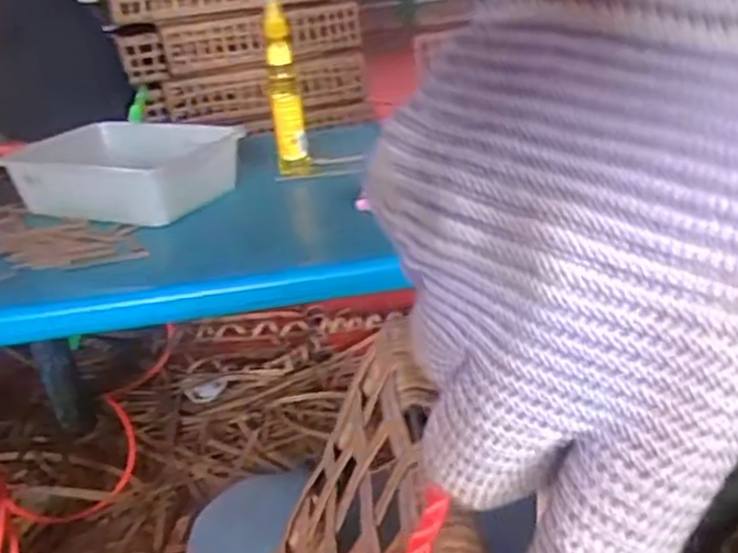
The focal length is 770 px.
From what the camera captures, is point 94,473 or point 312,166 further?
point 94,473

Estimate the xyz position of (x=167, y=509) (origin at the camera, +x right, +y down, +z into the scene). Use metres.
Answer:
(-0.324, 0.377, 1.251)

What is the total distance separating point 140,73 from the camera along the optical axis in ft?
7.529

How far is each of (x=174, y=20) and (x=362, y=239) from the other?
1.577m

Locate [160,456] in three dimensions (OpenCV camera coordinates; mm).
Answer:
(-365, 316, 1361)

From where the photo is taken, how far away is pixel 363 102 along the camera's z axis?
2.631 m

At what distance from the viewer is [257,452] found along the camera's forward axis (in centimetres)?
134.3

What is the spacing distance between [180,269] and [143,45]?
1.589m

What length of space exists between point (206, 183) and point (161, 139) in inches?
4.64

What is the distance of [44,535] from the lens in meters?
1.219

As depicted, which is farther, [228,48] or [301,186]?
[228,48]

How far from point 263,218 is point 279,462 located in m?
0.506

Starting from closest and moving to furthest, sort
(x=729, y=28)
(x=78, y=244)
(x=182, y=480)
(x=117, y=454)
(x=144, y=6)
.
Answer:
(x=729, y=28)
(x=78, y=244)
(x=182, y=480)
(x=117, y=454)
(x=144, y=6)

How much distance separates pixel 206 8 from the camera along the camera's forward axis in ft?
7.407

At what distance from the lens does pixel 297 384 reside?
5.077ft

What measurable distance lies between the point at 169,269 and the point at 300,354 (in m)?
0.772

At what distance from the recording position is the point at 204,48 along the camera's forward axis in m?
2.319

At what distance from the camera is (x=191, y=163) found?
3.366 feet

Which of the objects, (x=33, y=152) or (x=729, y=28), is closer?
(x=729, y=28)

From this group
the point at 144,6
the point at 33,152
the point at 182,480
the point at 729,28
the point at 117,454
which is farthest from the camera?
the point at 144,6

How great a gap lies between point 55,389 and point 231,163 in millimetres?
606

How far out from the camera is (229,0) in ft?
7.407

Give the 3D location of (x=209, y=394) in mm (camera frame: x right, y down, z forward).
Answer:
(-312, 232, 1527)
